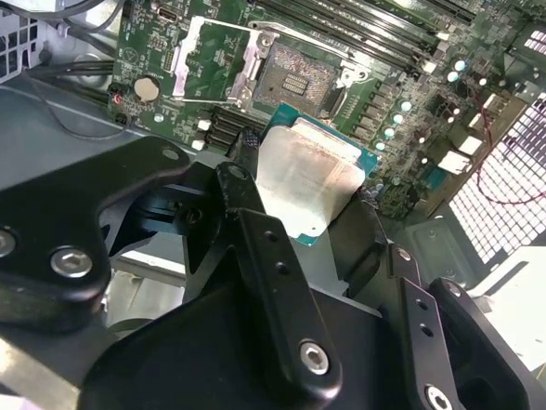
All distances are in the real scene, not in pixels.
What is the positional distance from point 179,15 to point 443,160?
0.242 meters

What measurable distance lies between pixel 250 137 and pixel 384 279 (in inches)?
2.78

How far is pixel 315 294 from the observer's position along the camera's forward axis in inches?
3.59

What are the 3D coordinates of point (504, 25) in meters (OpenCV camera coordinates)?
(0.175, -0.135, 0.270)

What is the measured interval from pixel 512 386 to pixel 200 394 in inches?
2.92

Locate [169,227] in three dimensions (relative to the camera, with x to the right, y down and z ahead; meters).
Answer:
(-0.030, 0.006, 0.106)

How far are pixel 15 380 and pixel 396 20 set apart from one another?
0.299 m

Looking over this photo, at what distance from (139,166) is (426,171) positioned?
12.35 inches

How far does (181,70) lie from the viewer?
0.254 meters

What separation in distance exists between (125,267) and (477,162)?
0.924ft

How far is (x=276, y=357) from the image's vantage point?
6.1cm

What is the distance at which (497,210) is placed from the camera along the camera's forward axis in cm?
27.1

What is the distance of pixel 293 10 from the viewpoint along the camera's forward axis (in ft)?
0.880

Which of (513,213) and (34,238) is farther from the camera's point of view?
(513,213)

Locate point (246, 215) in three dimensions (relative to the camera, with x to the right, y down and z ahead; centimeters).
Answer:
(-0.6, 0.2, 9.0)

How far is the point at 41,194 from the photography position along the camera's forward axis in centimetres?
6.9

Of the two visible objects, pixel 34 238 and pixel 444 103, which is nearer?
pixel 34 238

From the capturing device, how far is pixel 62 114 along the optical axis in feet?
1.001

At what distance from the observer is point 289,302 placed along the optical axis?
7.0 centimetres

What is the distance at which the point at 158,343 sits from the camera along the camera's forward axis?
61 millimetres

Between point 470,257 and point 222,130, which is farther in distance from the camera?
point 222,130

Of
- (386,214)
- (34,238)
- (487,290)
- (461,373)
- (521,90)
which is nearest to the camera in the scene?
(34,238)

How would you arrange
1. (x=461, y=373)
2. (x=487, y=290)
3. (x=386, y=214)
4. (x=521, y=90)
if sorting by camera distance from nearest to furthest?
1. (x=461, y=373)
2. (x=487, y=290)
3. (x=521, y=90)
4. (x=386, y=214)
